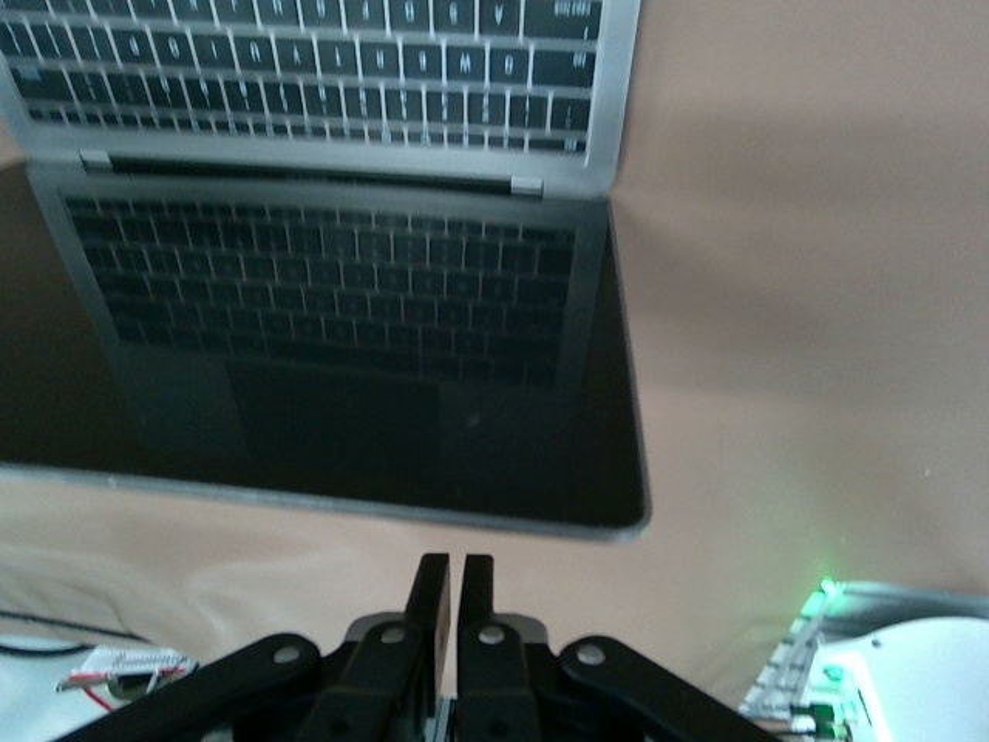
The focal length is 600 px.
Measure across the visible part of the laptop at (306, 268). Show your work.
Actual span ~ 21.0 cm
Edge pixels: (50, 268), (615, 268)
Span in the image = 615 - 50 = 565 px
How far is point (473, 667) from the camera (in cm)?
10.4
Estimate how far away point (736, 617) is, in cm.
49.8
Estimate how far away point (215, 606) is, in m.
0.573
